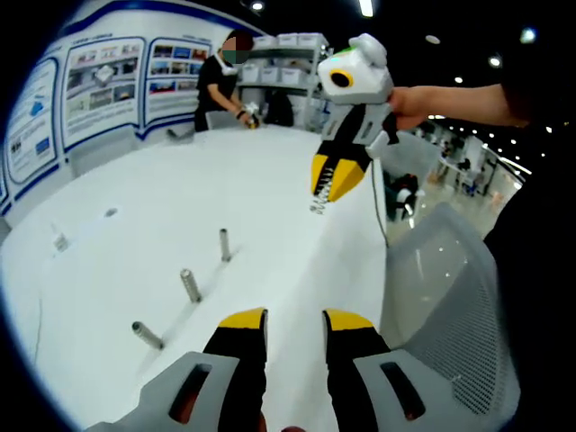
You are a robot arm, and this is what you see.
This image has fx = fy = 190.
Please identify which of point (165, 256) and point (301, 61) is nearest the camera. Answer: point (165, 256)
Please identify which of point (349, 209) and point (364, 247) is nearest the camera. Answer: point (364, 247)
Please identify which of point (374, 201) and point (336, 214) is nearest the camera. Answer: point (336, 214)
Depth of point (390, 288) from the viewer? In cm, please. Round it. Answer: 29
Give an estimate of the distance between point (336, 214) and point (165, 256). In cm, please. Round it. Answer: 37
What is the true 3D distance from point (364, 247) to point (390, 288)? In cm, please. Round it. Answer: 10
